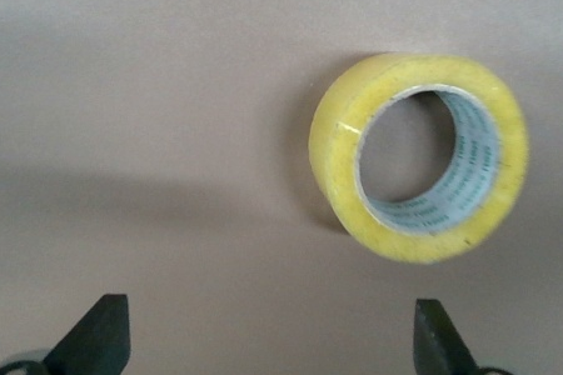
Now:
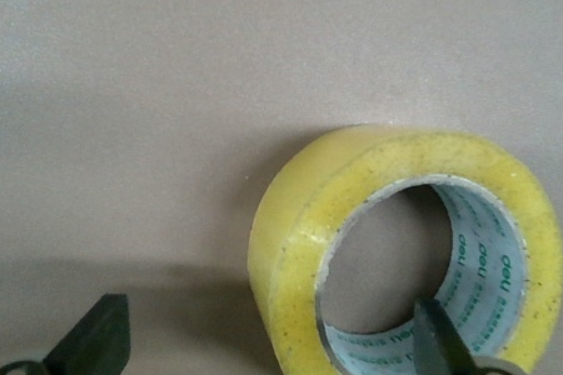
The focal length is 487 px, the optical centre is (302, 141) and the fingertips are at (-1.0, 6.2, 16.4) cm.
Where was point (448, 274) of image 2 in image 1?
[450, 164]
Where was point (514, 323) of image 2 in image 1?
[489, 191]
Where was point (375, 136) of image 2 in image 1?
[401, 57]
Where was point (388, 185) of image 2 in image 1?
[407, 89]
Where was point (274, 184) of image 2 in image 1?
[330, 89]
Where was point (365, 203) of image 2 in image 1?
[391, 99]
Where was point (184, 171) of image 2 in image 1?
[266, 80]
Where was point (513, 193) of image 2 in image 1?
[494, 101]
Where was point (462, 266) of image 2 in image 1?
[459, 158]
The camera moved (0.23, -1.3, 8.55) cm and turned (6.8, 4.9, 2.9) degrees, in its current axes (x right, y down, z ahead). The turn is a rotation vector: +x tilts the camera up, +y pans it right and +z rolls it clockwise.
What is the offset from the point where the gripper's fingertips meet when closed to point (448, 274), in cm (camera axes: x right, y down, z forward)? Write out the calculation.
Match in image 1: (450, 164)
Lens distortion: small
Without the rotation = (450, 164) rotated by (-6.8, -4.9, -2.9) degrees = (409, 215)
Parallax in y = 215 − 274 = -59 px
Pixels from centre = 215 − 141 = 74 px
Depth = (focal length × move down − pixels from centre × move ahead) / parallax = (487 × (-1.3) − 74 × 8.55) / (-59) = (-633.1 − 632.7) / (-59) = -1265.8 / (-59) = 21.5 cm
Right of the camera = (x − centre x) × depth / focal length = (448 − 302) × 21.5 / 487 = 6.4 cm
Down from the camera = (y − centre y) × depth / focal length = (274 − 141) × 21.5 / 487 = 5.9 cm
From the fingertips = (right, down, depth) − fingertips = (6.4, 5.9, 21.5) − (-1.0, 6.2, 16.4) = (7.4, -0.3, 5.1) cm
Between the fingers? no
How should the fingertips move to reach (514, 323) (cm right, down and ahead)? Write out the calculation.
Match in image 1: (489, 191)
Lens distortion: small
Without the rotation = (489, 191) rotated by (-6.8, -4.9, -2.9) degrees = (449, 240)
Parallax in y = 240 − 323 = -83 px
Pixels from centre = 240 − 141 = 99 px
Depth = (focal length × move down − pixels from centre × move ahead) / parallax = (487 × (-1.3) − 99 × 8.55) / (-83) = (-633.1 − 846.45) / (-83) = -1479.55 / (-83) = 17.8 cm
Right of the camera = (x − centre x) × depth / focal length = (514 − 302) × 17.8 / 487 = 7.7 cm
Down from the camera = (y − centre y) × depth / focal length = (323 − 141) × 17.8 / 487 = 6.7 cm
From the fingertips = (right, down, depth) − fingertips = (7.7, 6.7, 17.8) − (-1.0, 6.2, 16.4) = (8.7, 0.5, 1.4) cm
Between the fingers? no
